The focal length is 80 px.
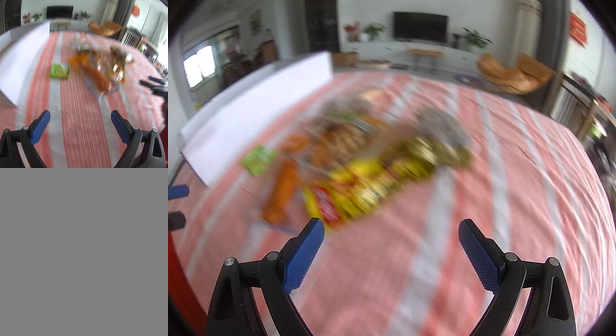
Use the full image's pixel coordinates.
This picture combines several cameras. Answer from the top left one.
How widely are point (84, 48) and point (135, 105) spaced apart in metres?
0.267

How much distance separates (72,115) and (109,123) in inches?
3.24

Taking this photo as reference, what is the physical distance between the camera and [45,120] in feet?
0.270

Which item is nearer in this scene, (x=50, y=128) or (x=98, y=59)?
(x=50, y=128)

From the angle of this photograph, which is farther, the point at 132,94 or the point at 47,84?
the point at 132,94

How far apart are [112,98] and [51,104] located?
0.484ft

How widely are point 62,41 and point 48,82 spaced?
276 mm

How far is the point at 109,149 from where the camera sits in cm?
11.5

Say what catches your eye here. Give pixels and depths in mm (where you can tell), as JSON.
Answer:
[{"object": "green packet", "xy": [59, 71], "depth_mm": 204}, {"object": "white box", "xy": [1, 62]}, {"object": "red-and-white striped cloth", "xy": [79, 122], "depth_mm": 142}]

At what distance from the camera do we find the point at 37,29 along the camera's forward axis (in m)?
0.187

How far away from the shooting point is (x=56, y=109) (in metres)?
0.149

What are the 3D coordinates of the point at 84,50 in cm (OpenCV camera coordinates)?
(0.1, -12.4, 27.5)

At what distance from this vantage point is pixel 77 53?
0.962 feet

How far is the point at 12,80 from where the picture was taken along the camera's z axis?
102 mm

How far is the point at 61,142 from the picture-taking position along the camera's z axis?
0.110 metres

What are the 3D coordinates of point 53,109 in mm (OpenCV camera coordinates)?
(-62, 52, 146)

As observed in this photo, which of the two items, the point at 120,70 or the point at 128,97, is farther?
the point at 120,70

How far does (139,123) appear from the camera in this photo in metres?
0.164
